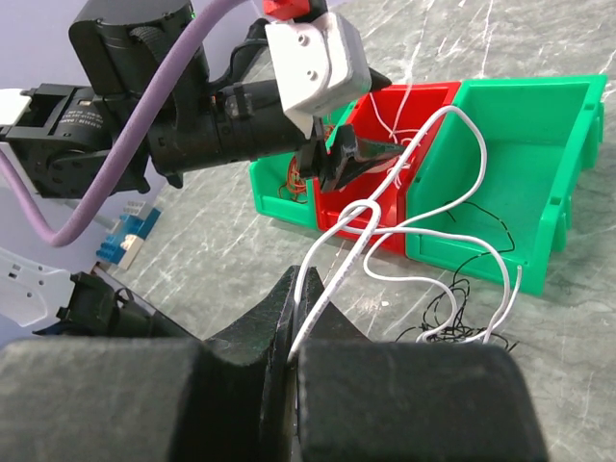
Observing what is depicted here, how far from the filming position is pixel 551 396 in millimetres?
281

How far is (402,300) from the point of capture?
38.3cm

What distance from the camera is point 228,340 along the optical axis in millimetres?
77

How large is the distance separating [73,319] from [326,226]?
0.322 m

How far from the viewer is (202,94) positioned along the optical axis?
250 mm

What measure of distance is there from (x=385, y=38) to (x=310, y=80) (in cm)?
51.5

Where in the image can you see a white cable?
(358, 207)

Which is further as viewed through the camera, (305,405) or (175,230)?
(175,230)

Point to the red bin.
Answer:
[424, 116]

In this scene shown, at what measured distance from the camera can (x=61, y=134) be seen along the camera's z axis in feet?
0.802

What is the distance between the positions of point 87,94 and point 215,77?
0.681 m

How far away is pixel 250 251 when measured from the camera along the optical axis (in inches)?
21.48

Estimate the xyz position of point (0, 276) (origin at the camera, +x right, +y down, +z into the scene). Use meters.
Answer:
(-0.342, 0.051, 0.406)

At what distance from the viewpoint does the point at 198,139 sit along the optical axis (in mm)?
263

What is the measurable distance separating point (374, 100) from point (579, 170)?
0.230 metres

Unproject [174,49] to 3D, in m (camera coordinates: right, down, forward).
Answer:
(-0.068, -0.086, 0.180)

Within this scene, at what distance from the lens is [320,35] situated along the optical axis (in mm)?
193

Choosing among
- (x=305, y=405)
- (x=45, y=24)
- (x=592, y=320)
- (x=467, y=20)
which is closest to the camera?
(x=305, y=405)

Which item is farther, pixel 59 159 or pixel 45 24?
pixel 45 24
